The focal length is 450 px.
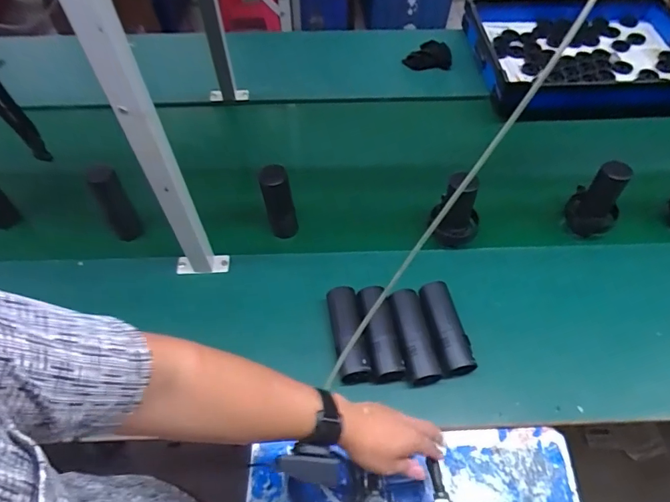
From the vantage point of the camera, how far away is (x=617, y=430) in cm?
141.6

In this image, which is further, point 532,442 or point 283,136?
point 283,136

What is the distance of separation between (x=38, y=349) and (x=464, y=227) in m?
0.766

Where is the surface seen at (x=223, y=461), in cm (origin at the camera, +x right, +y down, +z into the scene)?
(-32.2, 60.9, 129.9)

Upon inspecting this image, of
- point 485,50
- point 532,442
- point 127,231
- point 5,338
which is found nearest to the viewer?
point 5,338

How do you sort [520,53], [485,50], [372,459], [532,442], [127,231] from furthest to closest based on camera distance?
[520,53]
[485,50]
[127,231]
[532,442]
[372,459]

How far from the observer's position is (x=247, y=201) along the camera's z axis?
92.2 cm

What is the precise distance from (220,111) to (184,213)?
581 millimetres

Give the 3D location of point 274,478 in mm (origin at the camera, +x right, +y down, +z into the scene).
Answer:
(-93, 351, 693)

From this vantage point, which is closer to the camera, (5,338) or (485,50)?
(5,338)

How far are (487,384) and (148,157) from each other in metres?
0.657

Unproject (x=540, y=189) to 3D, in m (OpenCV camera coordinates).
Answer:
(0.454, -0.136, 0.993)

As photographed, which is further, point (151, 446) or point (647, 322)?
point (151, 446)

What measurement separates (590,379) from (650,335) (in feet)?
0.491

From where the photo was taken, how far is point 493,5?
1470mm

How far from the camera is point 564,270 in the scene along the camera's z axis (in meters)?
0.910

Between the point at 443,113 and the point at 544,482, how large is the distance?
931 millimetres

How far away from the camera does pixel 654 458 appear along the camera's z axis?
4.504ft

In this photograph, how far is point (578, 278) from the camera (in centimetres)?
89.5

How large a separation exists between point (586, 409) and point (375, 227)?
506 millimetres

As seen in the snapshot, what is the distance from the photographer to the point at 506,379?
79.0 centimetres

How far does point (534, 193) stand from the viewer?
0.995 m

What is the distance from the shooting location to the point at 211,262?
888 mm
